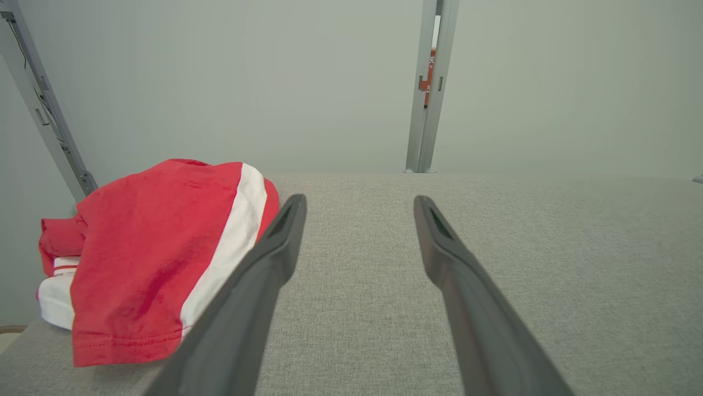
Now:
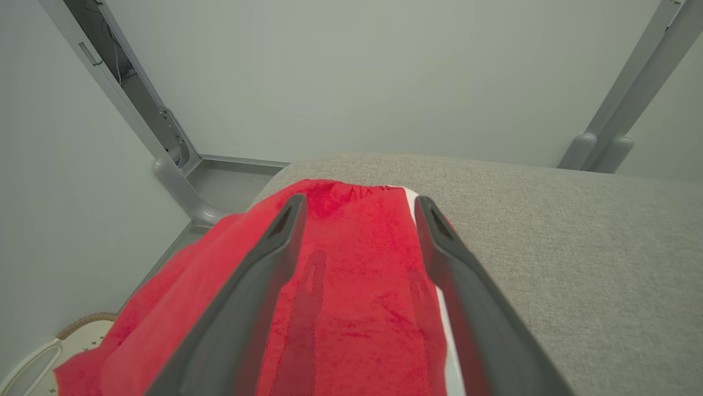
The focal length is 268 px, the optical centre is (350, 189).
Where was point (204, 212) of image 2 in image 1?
hidden
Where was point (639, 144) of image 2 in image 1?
[438, 172]
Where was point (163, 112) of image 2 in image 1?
[87, 176]
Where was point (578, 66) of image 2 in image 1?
[383, 128]
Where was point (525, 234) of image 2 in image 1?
[318, 191]
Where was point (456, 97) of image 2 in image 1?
[320, 151]
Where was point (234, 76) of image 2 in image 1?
[156, 144]
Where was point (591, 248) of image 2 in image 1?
[348, 192]
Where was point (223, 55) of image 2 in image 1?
[148, 128]
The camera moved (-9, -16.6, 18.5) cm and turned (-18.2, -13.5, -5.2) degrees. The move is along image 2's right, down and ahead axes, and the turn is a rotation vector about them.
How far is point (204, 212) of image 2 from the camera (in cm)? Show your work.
Same point in image 1: hidden, so can't triangulate
Depth ≈ 60.9 cm
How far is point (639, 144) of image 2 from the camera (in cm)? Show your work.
Same point in image 1: (438, 172)
Lens distortion: too large to triangulate
Depth ≈ 46.7 cm
